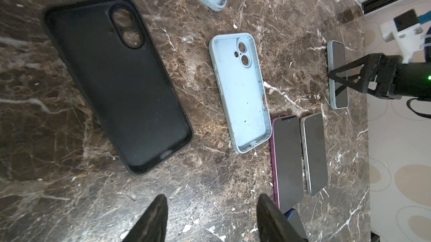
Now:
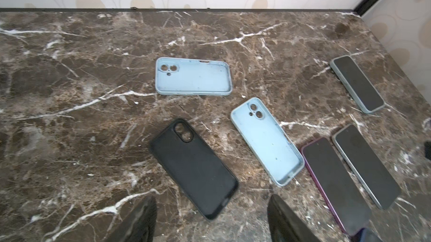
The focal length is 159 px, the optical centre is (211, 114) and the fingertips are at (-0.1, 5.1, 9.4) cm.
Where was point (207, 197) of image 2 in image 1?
[141, 142]
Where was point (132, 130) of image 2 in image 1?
out of view
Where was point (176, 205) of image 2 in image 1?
[80, 139]
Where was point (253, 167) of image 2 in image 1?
[216, 122]
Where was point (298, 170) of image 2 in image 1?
[262, 141]
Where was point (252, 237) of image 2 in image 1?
[187, 203]
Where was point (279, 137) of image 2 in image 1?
[257, 98]
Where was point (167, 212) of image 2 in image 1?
[59, 146]
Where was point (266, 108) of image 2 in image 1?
[256, 56]
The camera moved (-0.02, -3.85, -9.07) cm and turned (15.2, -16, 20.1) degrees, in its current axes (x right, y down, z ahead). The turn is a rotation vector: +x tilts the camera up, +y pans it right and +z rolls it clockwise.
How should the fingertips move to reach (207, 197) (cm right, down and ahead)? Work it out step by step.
In image 1: (141, 142)
Lens distortion: small
Without the rotation = (141, 142) rotated by (-15.2, 16, -20.1) degrees = (206, 200)
Shift in y = 200 - 197 = 3 px, too small to triangulate
Depth by eye ≈ 24.4 cm
Right of the camera ≈ -0.5 cm
Down from the camera ≈ 12.0 cm
From the fingertips = (right, down, depth) - fingertips = (-0.5, 12.0, 24.4) - (-0.1, 5.1, 9.4) = (-0.4, 6.9, 15.0) cm
Between the fingers? no
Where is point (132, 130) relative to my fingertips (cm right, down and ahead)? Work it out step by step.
In image 1: out of view, so can't triangulate
Depth by eye ≈ 26.3 cm
Right of the camera = (x - centre x) × depth / focal length = (132 - 211) × 26.3 / 159 = -13.1 cm
Down from the camera = (y - centre y) × depth / focal length = (130 - 114) × 26.3 / 159 = 2.6 cm
From the fingertips = (right, down, depth) - fingertips = (-13.1, 2.6, 26.3) - (-0.1, 5.1, 9.4) = (-13.0, -2.5, 16.9) cm
Between the fingers? no
